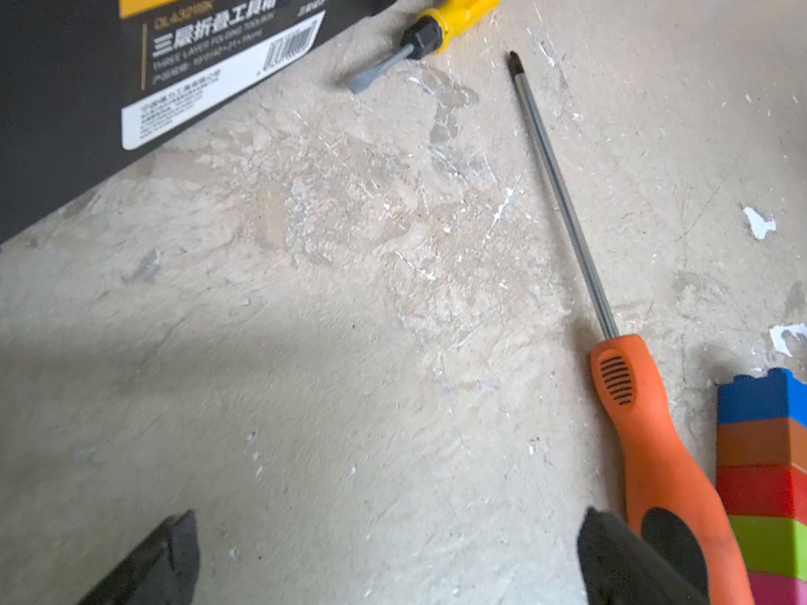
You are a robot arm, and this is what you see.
[request] How far left/right must the TCP travel to sit in line with the orange-handled screwdriver at column 668, row 481? Reply in plain English.
[reply] That's 0.098 meters to the right.
[request] how much further forward from fingertips to the orange-handled screwdriver at column 668, row 481
Reply in plain English.
[reply] 0.058 meters from the fingertips.
